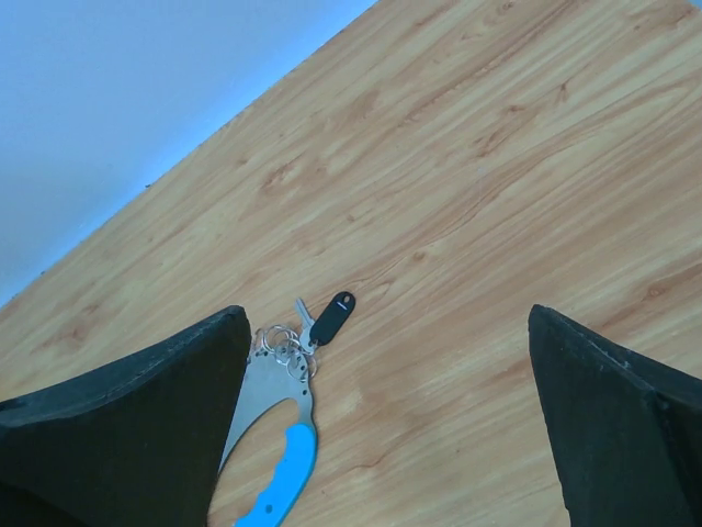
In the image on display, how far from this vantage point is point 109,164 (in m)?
0.637

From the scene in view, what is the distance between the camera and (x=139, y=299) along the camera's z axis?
54.4 centimetres

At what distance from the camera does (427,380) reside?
312mm

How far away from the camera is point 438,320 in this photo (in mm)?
327

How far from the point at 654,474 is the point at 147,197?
2.145ft

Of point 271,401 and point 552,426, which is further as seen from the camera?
point 271,401

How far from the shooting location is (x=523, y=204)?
326 mm

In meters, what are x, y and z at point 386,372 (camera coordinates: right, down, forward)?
(0.026, 0.077, 0.331)

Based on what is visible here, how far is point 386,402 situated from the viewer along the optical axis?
32.2 cm

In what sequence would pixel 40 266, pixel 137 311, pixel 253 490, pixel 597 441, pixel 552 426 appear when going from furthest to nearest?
pixel 40 266
pixel 137 311
pixel 253 490
pixel 552 426
pixel 597 441

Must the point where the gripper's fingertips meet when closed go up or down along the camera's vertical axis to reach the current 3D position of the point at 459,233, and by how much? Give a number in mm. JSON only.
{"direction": "up", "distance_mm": 40}

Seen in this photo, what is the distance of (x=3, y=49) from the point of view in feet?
1.672

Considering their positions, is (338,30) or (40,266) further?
(40,266)

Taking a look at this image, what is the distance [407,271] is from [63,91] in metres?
0.462

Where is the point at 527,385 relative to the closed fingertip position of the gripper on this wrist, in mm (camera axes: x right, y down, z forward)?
(99, 56, 125)

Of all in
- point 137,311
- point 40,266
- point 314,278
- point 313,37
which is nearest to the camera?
point 314,278

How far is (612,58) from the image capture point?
33.4 cm

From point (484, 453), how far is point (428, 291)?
0.116 metres

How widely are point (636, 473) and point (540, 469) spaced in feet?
0.646

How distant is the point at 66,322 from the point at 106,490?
61.7 centimetres

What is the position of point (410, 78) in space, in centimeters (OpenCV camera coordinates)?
(5.8, -17.9, 44.9)

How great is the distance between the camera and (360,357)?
349 mm

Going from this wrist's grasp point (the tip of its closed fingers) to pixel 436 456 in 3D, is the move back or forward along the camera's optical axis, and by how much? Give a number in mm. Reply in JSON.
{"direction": "forward", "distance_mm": 139}

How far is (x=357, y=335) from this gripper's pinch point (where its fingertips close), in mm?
213

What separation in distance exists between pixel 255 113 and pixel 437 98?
253mm

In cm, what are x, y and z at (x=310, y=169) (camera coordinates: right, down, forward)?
(-3.9, -9.4, 47.4)

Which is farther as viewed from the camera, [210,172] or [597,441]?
[210,172]
